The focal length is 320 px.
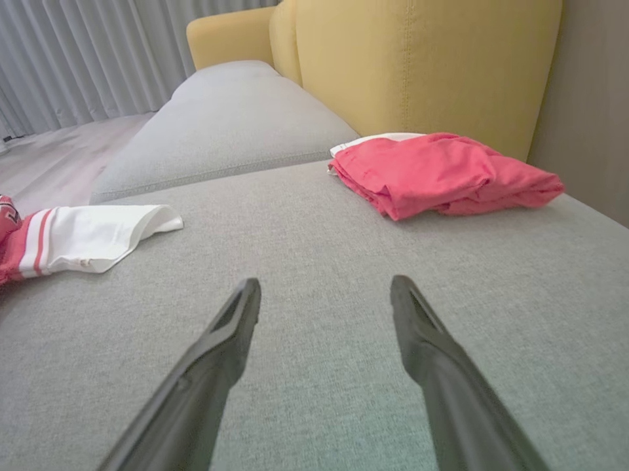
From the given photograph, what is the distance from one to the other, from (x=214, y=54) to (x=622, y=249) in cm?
285.5

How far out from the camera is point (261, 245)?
0.27m

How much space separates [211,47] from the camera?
250.9 centimetres

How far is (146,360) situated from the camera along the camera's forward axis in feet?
0.61

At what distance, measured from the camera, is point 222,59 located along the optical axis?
8.382ft

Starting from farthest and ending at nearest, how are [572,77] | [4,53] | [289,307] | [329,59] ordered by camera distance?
[4,53]
[329,59]
[572,77]
[289,307]

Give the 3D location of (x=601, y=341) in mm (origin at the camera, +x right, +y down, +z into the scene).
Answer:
(162, 59, 170)

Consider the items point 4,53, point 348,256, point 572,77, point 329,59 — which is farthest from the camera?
point 4,53

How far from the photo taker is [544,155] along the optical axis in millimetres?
643

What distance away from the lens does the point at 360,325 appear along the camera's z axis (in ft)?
0.64

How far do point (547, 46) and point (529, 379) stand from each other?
0.64m

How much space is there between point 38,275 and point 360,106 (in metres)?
0.65

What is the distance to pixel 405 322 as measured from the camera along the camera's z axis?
87 mm

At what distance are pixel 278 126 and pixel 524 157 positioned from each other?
52.1 centimetres

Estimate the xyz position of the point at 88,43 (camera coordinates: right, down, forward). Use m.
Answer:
(-2.064, -1.759, 3.035)

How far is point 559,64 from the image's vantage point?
0.57 metres

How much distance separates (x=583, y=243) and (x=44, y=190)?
88.41 inches

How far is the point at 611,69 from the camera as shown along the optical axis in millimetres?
496

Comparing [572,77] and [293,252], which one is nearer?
[293,252]

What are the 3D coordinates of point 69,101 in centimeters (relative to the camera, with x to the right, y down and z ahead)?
(-240.7, -132.0, 323.4)

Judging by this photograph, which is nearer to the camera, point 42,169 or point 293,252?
point 293,252

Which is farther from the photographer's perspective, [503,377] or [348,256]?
[348,256]

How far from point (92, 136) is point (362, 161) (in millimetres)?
3147
